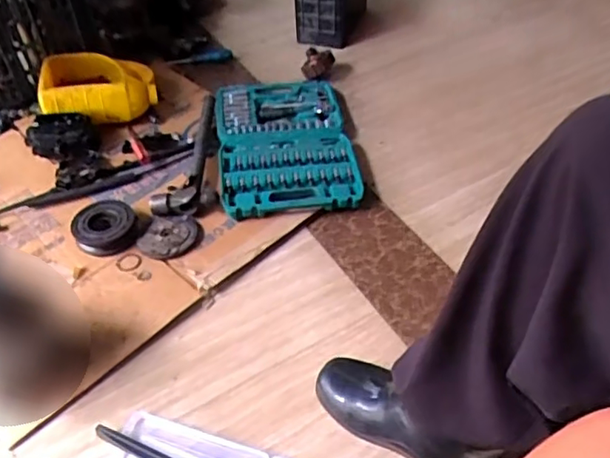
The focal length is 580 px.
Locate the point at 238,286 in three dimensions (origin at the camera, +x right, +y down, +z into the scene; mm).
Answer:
(-106, 91, 924)

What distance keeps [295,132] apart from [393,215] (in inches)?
10.01

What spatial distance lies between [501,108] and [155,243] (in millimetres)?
828

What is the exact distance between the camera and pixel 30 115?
1.19 metres

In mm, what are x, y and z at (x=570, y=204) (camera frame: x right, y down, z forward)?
(179, -17, 396)

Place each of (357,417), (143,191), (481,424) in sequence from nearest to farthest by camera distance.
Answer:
1. (481,424)
2. (357,417)
3. (143,191)

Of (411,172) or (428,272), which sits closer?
(428,272)

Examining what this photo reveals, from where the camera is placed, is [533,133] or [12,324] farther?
[533,133]

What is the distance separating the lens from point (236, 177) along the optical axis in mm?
1048

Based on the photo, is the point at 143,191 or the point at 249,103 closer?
the point at 143,191

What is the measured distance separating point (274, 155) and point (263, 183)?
0.262 ft

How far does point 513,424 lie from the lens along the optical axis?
21.40 inches

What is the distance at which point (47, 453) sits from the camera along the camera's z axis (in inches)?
29.77

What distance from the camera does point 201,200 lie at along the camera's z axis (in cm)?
100.2

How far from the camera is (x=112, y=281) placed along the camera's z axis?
0.93m

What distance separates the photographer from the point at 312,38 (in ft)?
4.64

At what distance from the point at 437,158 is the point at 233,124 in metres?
0.42

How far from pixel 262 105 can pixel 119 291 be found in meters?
0.49

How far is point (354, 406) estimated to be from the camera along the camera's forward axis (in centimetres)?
74.5

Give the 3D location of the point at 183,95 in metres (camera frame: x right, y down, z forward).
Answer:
(-0.264, -0.289, 1.265)

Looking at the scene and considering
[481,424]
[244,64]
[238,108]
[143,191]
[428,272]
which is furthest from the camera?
[244,64]

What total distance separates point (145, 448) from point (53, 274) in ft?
0.89

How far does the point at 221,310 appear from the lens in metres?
0.89
